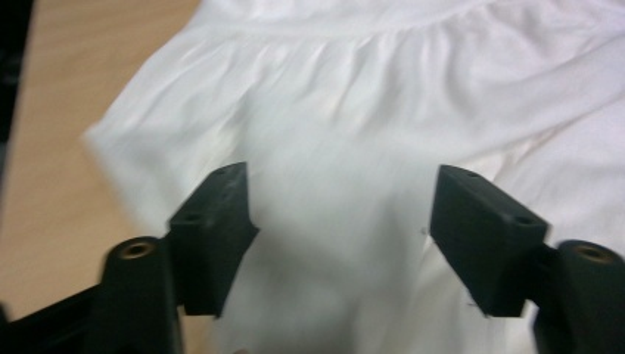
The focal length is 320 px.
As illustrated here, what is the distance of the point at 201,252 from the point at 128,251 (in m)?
0.01

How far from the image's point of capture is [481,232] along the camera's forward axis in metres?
0.08

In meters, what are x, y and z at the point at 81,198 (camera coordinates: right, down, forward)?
(-0.159, 0.014, 0.218)

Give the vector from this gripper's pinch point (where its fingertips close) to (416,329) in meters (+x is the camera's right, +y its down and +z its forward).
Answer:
(0.044, 0.071, 0.051)

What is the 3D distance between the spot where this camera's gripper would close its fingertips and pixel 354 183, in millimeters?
103

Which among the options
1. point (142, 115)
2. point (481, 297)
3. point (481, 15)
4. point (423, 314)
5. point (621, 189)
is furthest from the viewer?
point (481, 15)

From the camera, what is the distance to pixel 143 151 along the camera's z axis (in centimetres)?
23.8

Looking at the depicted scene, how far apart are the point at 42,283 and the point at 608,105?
15.74 inches

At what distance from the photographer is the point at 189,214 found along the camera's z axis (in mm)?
73

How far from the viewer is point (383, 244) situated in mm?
190

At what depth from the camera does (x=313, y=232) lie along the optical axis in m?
0.20

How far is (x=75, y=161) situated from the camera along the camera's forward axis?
235 mm

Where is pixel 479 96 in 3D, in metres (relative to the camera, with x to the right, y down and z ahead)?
(0.132, -0.064, 0.251)

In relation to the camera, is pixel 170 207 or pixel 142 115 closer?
pixel 170 207

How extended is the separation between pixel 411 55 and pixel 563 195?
0.16 meters

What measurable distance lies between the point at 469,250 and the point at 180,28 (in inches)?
13.36

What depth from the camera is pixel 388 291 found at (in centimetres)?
17.5

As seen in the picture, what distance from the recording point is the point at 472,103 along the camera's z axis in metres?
0.25

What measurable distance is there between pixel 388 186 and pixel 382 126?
5.2 cm

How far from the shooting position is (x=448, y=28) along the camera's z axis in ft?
0.97

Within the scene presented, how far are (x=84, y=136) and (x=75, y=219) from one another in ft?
0.24

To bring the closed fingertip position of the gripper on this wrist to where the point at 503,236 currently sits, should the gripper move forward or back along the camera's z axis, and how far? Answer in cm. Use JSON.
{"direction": "back", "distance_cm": 4.3}

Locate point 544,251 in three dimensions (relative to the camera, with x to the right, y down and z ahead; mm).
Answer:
(51, 16, 69)

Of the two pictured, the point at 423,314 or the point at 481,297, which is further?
the point at 423,314

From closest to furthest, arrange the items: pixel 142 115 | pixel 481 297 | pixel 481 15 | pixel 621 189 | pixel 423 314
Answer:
pixel 481 297
pixel 423 314
pixel 621 189
pixel 142 115
pixel 481 15

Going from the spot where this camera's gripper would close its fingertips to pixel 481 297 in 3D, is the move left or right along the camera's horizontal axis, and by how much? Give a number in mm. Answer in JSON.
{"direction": "right", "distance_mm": 32}

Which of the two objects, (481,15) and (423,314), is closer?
(423,314)
